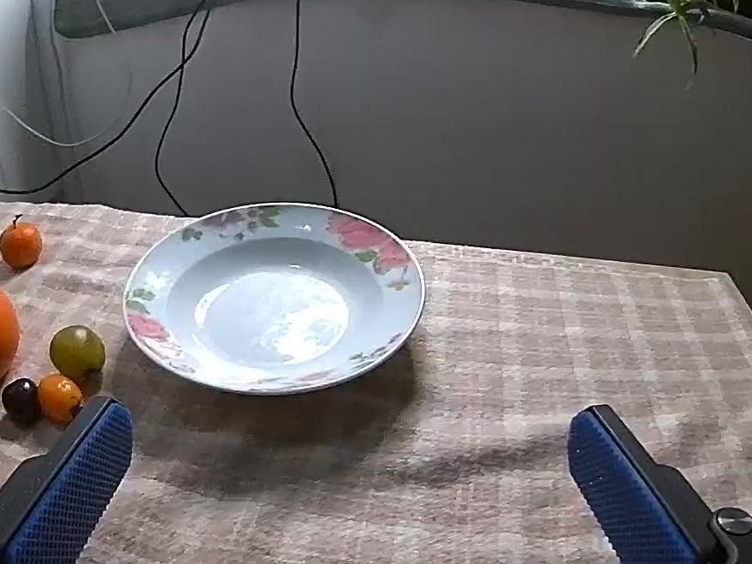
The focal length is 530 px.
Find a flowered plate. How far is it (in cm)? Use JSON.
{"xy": [255, 299], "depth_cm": 33.5}
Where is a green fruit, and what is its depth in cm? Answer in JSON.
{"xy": [74, 350], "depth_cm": 26.4}
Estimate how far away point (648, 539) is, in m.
0.066
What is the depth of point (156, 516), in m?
0.209
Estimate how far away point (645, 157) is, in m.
0.602
